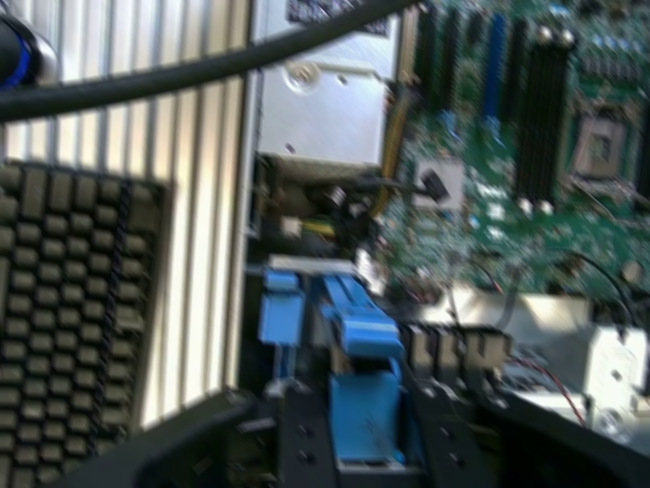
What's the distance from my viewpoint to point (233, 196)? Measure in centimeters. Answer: 19.5 cm
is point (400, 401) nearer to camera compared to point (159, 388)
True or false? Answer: True
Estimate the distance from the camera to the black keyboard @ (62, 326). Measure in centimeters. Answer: 31.6 cm
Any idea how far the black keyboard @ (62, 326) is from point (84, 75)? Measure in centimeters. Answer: 20.7 cm
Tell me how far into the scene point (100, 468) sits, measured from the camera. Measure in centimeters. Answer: 7.5 cm
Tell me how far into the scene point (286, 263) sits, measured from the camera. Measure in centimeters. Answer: 20.8 cm
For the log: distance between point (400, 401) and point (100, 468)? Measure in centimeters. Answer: 8.0 cm
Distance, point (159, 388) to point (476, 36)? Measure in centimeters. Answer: 41.8 cm
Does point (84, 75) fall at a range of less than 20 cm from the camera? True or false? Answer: False
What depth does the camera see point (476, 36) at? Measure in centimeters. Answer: 34.2 cm
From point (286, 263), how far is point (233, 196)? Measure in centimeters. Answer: 4.4 cm
